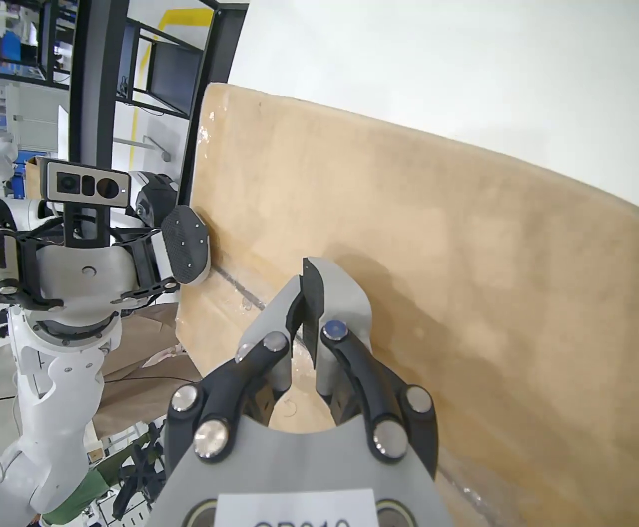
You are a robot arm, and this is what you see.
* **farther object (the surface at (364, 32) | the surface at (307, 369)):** The surface at (364, 32)
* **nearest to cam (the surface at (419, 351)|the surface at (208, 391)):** The surface at (208, 391)
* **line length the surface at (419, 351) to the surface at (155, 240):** 20.2 centimetres
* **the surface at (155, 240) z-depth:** 19.1 centimetres
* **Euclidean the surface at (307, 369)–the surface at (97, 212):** 22.6 centimetres
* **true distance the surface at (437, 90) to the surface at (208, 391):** 28.9 centimetres
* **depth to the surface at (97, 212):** 20.7 centimetres
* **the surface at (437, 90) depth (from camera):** 21.7 centimetres
